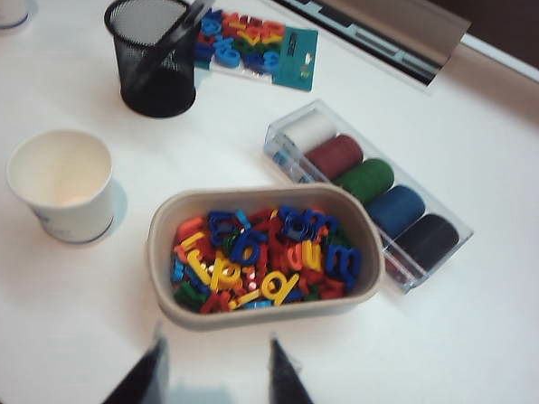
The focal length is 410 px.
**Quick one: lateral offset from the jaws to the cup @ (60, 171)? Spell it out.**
sixteen centimetres to the left

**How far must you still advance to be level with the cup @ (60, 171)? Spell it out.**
twenty-four centimetres

